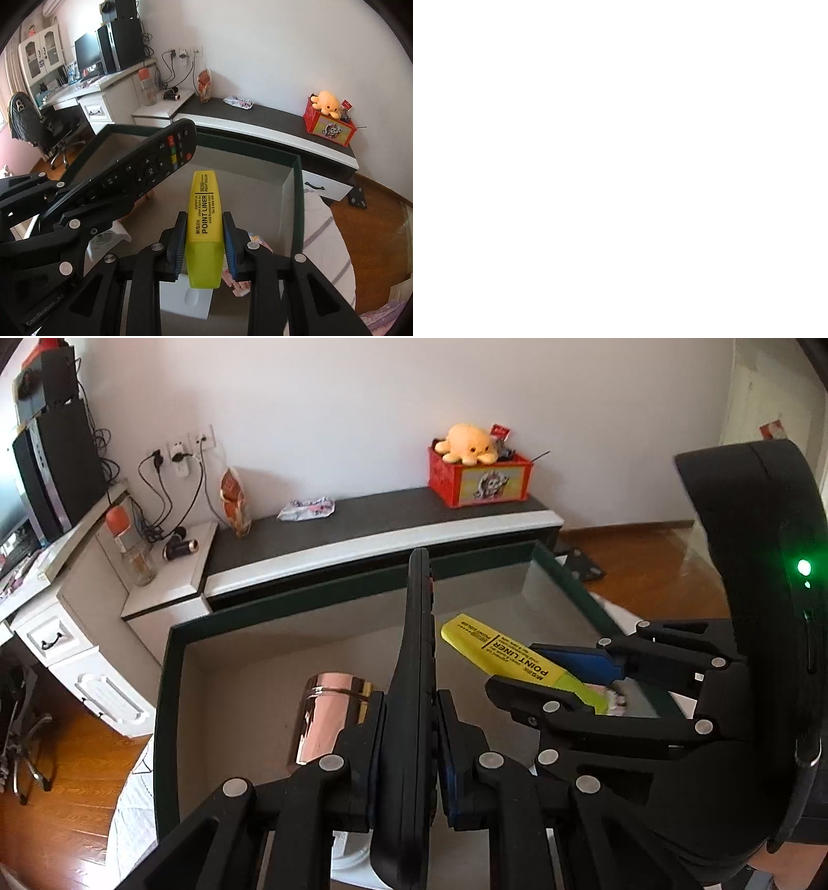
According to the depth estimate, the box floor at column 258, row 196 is 18.4 cm from the camera.
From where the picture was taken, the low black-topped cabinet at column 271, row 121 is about 82.8 cm away.
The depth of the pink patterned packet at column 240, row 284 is 10.7 cm.
